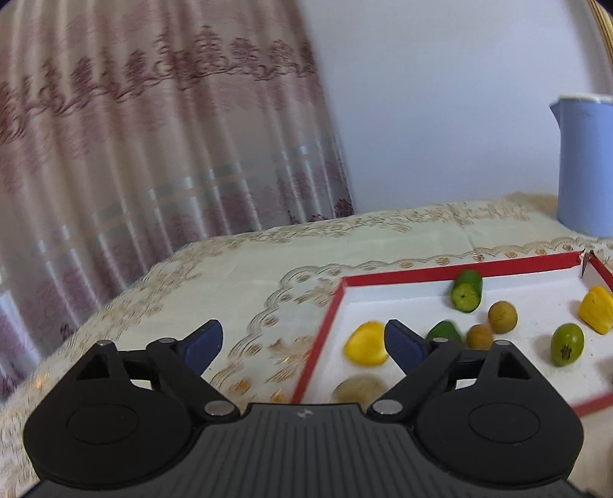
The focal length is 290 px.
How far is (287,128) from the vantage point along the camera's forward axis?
44.99 inches

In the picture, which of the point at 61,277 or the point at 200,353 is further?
the point at 61,277

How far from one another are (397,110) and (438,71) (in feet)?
0.843

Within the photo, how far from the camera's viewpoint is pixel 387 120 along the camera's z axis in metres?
1.102

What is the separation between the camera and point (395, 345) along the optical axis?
0.126 metres

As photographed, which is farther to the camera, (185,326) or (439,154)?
(439,154)

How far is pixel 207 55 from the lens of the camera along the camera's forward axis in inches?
30.95

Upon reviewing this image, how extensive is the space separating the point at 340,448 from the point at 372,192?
4.377 feet

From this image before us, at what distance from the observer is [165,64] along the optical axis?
2.251 feet

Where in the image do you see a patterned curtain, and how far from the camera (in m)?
(134,153), 0.751 m

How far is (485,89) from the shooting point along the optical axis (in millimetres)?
807

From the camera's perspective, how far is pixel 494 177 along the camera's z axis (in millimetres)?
951

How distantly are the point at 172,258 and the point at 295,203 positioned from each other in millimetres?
653

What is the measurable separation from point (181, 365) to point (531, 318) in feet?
0.974

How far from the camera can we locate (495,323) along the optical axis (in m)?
0.211

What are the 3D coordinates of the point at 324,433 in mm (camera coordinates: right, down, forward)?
(4, 38, 52)

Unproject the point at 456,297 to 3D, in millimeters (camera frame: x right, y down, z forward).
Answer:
(153, 43, 258)

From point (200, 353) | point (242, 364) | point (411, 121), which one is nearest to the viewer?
point (200, 353)
